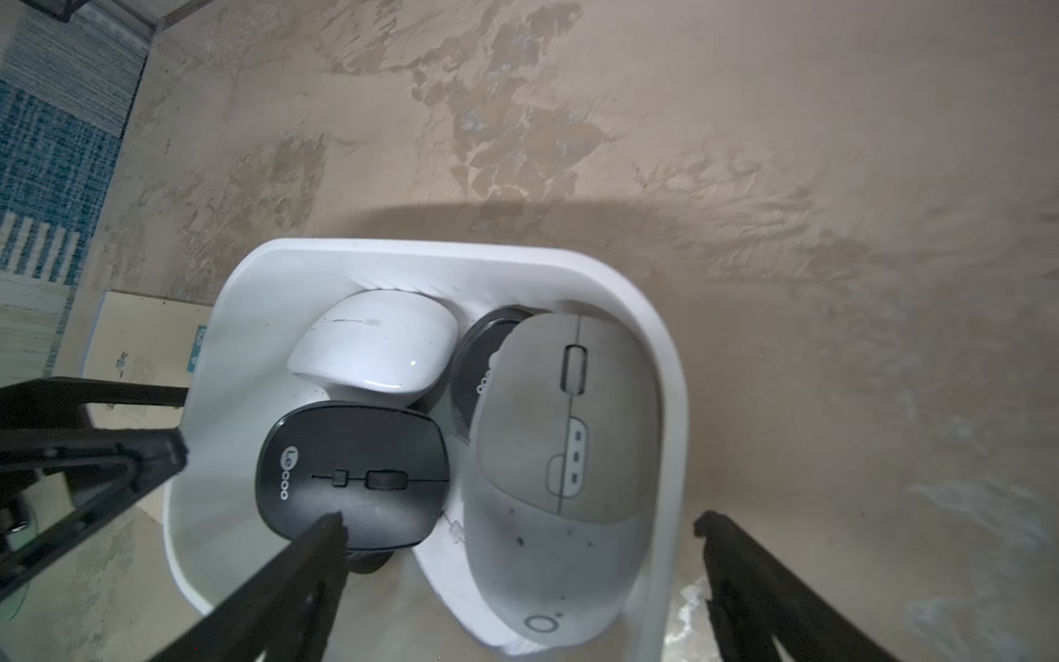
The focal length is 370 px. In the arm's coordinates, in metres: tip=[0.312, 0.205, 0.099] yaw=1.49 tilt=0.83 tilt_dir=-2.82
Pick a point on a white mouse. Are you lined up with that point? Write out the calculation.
White mouse: pixel (372, 343)
Where the gripper would land, going straight down: (550, 526)
Offset right in the picture ≈ -0.103 m
Offset up in the picture ≈ 0.068 m
Picture right, in the arm's axes = (cos(yaw), sin(yaw)) = (cos(1.49), sin(1.49)) = (0.081, 0.997)
Picture up, in the arm's axes = (-sin(yaw), cos(yaw)) = (-0.997, 0.081)
Move = offset right * picture right + offset up * picture up = -0.103 * (0.081, 0.997) + 0.068 * (-0.997, 0.081) = (-0.076, -0.097) m
Target = tip + move = (0.312, 0.205) + (-0.076, -0.097) = (0.236, 0.108) m
Length of the move = sqrt((-0.076)^2 + (-0.097)^2) = 0.123 m
Lined up (within 0.02 m)? 0.123 >= 0.02, so no
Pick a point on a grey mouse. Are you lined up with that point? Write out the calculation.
Grey mouse: pixel (562, 458)
Where the gripper would land, going straight down: (550, 526)
Offset right in the picture ≈ 0.004 m
Offset up in the picture ≈ 0.018 m
Picture right, in the arm's axes = (cos(yaw), sin(yaw)) = (cos(1.49), sin(1.49)) = (0.081, 0.997)
Picture up, in the arm's axes = (-sin(yaw), cos(yaw)) = (-0.997, 0.081)
Move = offset right * picture right + offset up * picture up = 0.004 * (0.081, 0.997) + 0.018 * (-0.997, 0.081) = (-0.018, 0.005) m
Target = tip + move = (0.312, 0.205) + (-0.018, 0.005) = (0.294, 0.210) m
Length of the move = sqrt((-0.018)^2 + 0.005^2) = 0.019 m
Lined up (within 0.02 m)? 0.019 < 0.02, so yes
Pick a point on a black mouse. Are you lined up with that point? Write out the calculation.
Black mouse: pixel (349, 470)
Where the gripper would land, going straight down: (550, 526)
Offset right in the picture ≈ -0.093 m
Offset up in the picture ≈ 0.012 m
Picture right, in the arm's axes = (cos(yaw), sin(yaw)) = (cos(1.49), sin(1.49)) = (0.081, 0.997)
Picture up, in the arm's axes = (-sin(yaw), cos(yaw)) = (-0.997, 0.081)
Move = offset right * picture right + offset up * picture up = -0.093 * (0.081, 0.997) + 0.012 * (-0.997, 0.081) = (-0.019, -0.092) m
Target = tip + move = (0.312, 0.205) + (-0.019, -0.092) = (0.293, 0.113) m
Length of the move = sqrt((-0.019)^2 + (-0.092)^2) = 0.094 m
Lined up (within 0.02 m)? 0.094 >= 0.02, so no
